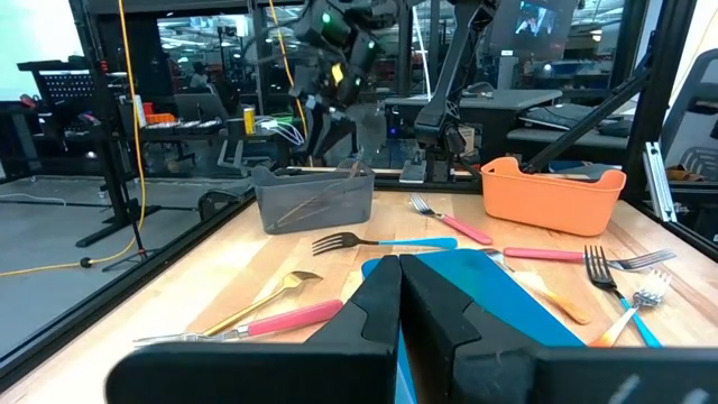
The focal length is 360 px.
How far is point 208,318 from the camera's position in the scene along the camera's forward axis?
14.98 inches

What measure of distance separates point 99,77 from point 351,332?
2.41 metres

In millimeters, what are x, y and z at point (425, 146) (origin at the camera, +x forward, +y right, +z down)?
(737, 129, -121)

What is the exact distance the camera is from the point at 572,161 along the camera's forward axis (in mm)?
928

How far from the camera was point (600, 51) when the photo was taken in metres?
3.39

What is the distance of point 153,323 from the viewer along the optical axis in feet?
1.23

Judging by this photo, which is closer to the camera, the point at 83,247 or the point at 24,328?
the point at 24,328

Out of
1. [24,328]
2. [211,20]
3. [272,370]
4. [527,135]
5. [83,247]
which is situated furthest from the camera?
[211,20]

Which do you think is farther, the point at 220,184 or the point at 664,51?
the point at 220,184

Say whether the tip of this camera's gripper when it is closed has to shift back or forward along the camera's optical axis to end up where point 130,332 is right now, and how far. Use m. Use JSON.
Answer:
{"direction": "forward", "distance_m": 0.252}

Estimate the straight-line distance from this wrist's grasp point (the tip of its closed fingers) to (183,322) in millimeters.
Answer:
346

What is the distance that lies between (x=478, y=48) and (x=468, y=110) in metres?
0.36

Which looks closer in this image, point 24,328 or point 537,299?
point 537,299

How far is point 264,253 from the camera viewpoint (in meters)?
0.52

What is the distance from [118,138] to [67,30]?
6.060ft

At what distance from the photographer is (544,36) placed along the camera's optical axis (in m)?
1.17

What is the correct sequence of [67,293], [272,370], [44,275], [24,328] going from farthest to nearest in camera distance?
[44,275] > [67,293] > [24,328] > [272,370]

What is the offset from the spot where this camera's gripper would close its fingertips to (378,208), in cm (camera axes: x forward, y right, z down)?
(56.6, 2.0, -1.5)

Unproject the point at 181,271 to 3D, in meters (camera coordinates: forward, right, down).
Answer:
(0.476, -0.238, 0.085)

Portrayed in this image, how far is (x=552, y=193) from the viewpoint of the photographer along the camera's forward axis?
53.3 centimetres

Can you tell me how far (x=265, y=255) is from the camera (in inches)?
20.18

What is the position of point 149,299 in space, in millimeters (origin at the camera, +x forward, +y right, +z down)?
(416, -245, 107)

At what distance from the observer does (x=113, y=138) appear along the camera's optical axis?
6.650 ft

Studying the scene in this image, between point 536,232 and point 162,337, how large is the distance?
516mm

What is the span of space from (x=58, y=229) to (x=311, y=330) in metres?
3.37

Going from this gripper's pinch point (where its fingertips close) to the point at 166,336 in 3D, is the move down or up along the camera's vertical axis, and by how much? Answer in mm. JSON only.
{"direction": "down", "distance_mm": 108}

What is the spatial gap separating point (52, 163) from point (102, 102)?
251.1 cm
